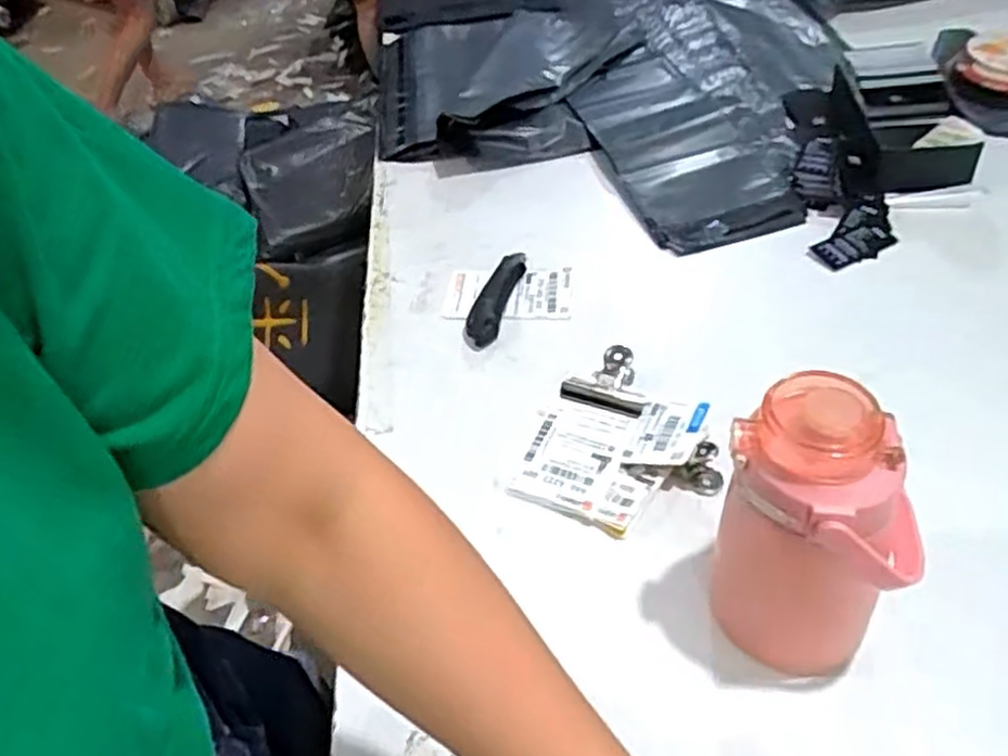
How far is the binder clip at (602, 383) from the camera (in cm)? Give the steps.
Opposite edges: (559, 396), (644, 396)
True size across the view ≈ 7.4 cm
Size in the image = 644 − 559 = 85 px
Focal length ≈ 800 px
Depth = focal length × true size ÷ size in the image = 800 × 7.4 ÷ 85 = 69.6 cm
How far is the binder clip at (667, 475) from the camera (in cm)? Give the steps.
Opposite edges: (627, 474), (718, 447)
True size across the view ≈ 7.4 cm
Size in the image = √((718 − 627)² + (474 − 447)²) = 95 px
Depth = focal length × true size ÷ size in the image = 800 × 7.4 ÷ 95 = 62.3 cm
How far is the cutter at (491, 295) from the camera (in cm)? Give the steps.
Opposite edges: (514, 253), (473, 349)
True size across the view ≈ 10.8 cm
Size in the image = √((514 − 473)² + (349 − 253)²) = 104 px
Depth = focal length × true size ÷ size in the image = 800 × 10.8 ÷ 104 = 83.1 cm
